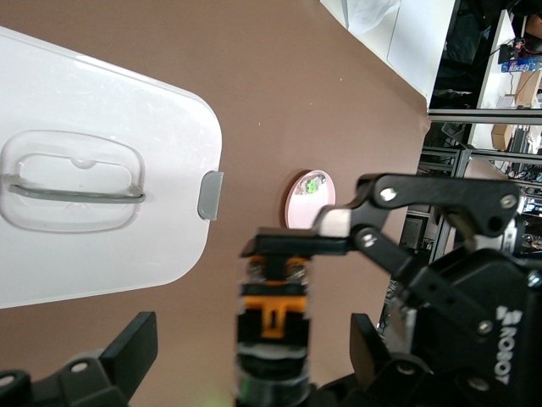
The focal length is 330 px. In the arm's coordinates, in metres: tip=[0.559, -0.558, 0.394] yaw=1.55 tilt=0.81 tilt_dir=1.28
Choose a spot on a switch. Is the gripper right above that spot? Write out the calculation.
Switch: pixel (271, 326)
Spot straight below the gripper: (253, 331)
Offset right in the picture ≈ 0.006 m
Offset up in the picture ≈ 0.003 m
Picture right, in the arm's axes = (cos(yaw), sin(yaw)) = (cos(1.55), sin(1.55)) = (0.021, 1.000)
Picture up, in the arm's axes = (-sin(yaw), cos(yaw)) = (-1.000, 0.021)
Move = offset right * picture right + offset up * picture up = 0.006 * (0.021, 1.000) + 0.003 * (-1.000, 0.021) = (-0.003, 0.006) m
New position = tip + move = (0.559, -0.558) + (-0.003, 0.006) = (0.556, -0.552) m
Distance to move = sqrt((-0.003)^2 + 0.006^2) = 0.007 m
Lined up (within 0.02 m)? 0.007 < 0.02, so yes
